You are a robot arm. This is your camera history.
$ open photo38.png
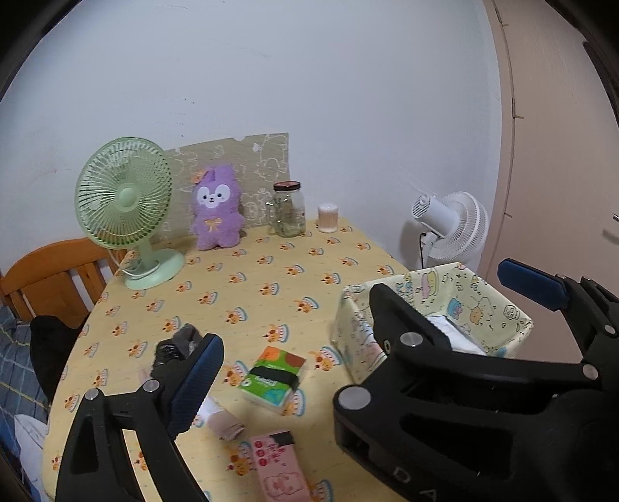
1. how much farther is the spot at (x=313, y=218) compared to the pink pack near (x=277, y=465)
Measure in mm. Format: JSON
{"answer_mm": 624}
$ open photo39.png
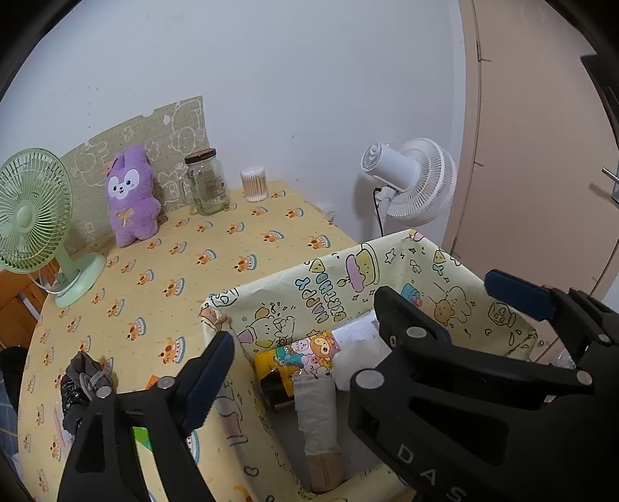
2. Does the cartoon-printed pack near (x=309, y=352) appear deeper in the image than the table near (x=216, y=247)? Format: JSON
{"answer": false}
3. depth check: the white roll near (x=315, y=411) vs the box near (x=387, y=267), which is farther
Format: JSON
{"answer": "box"}
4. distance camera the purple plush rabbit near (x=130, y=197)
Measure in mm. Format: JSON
{"answer_mm": 410}
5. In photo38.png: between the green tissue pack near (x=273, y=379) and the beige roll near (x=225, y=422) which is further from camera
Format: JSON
{"answer": "green tissue pack"}
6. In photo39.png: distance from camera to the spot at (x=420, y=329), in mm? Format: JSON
{"answer_mm": 75}
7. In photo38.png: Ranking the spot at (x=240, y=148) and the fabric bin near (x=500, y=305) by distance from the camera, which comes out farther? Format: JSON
{"answer": "spot at (x=240, y=148)"}
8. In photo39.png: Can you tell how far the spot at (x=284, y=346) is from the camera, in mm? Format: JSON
{"answer_mm": 194}
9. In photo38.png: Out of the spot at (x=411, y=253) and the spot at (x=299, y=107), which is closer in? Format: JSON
{"answer": "spot at (x=299, y=107)"}
